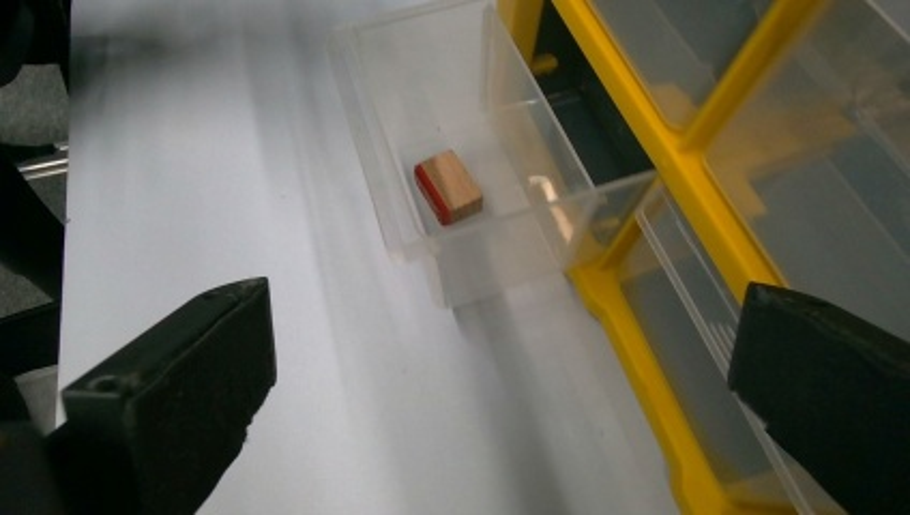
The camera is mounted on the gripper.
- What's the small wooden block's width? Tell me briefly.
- In reality, the small wooden block is 1.1 inches wide.
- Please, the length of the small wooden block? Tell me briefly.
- The span of the small wooden block along its longest direction is 1.5 inches.
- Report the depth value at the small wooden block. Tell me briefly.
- The small wooden block sits 9.8 inches from the camera.
